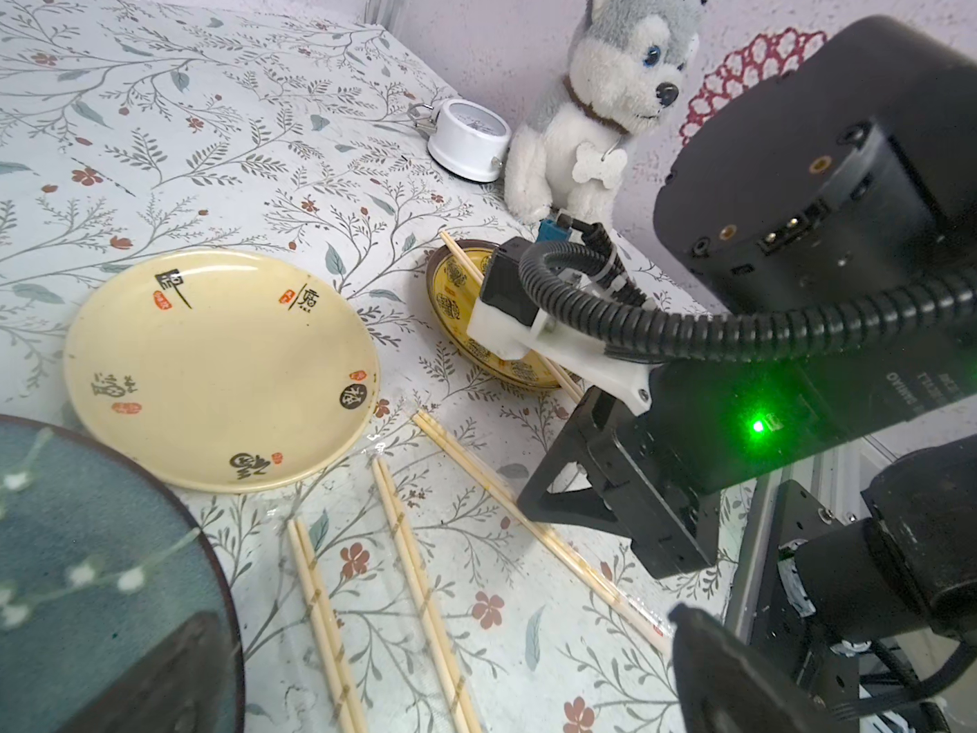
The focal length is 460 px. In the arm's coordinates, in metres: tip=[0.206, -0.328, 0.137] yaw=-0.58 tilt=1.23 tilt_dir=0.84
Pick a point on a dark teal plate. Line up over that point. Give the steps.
Dark teal plate: pixel (21, 559)
Where the gripper would land: (333, 719)
Error right in the picture ~ -0.119 m
Error up in the picture ~ 0.036 m
Picture right, in the arm's axes = (cos(yaw), sin(yaw)) = (cos(-0.58), sin(-0.58)) = (0.836, -0.548)
Picture up, in the arm's axes = (-sin(yaw), cos(yaw)) = (0.548, 0.836)
Move = error right * picture right + error up * picture up = -0.119 * (0.836, -0.548) + 0.036 * (0.548, 0.836) = (-0.080, 0.095) m
Target = tip + move = (0.206, -0.328) + (-0.080, 0.095) = (0.126, -0.233) m
Distance to move = sqrt((-0.080)**2 + 0.095**2) = 0.124 m
Already lined up (within 0.02 m)? 0.124 >= 0.02, so no
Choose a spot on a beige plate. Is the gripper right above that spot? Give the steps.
Beige plate: pixel (219, 352)
Where the gripper would land: (333, 719)
Error right in the picture ~ -0.090 m
Error up in the picture ~ 0.150 m
Picture right, in the arm's axes = (cos(yaw), sin(yaw)) = (cos(-0.58), sin(-0.58)) = (0.836, -0.548)
Picture up, in the arm's axes = (-sin(yaw), cos(yaw)) = (0.548, 0.836)
Move = error right * picture right + error up * picture up = -0.090 * (0.836, -0.548) + 0.150 * (0.548, 0.836) = (0.007, 0.175) m
Target = tip + move = (0.206, -0.328) + (0.007, 0.175) = (0.213, -0.153) m
Distance to move = sqrt(0.007**2 + 0.175**2) = 0.175 m
Lined up (within 0.02 m)? 0.175 >= 0.02, so no
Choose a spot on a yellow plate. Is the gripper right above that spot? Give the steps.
Yellow plate: pixel (454, 292)
Where the gripper would land: (333, 719)
Error right in the picture ~ 0.049 m
Error up in the picture ~ 0.269 m
Picture right, in the arm's axes = (cos(yaw), sin(yaw)) = (cos(-0.58), sin(-0.58)) = (0.836, -0.548)
Picture up, in the arm's axes = (-sin(yaw), cos(yaw)) = (0.548, 0.836)
Move = error right * picture right + error up * picture up = 0.049 * (0.836, -0.548) + 0.269 * (0.548, 0.836) = (0.188, 0.198) m
Target = tip + move = (0.206, -0.328) + (0.188, 0.198) = (0.394, -0.130) m
Distance to move = sqrt(0.188**2 + 0.198**2) = 0.273 m
Lined up (within 0.02 m)? 0.273 >= 0.02, so no
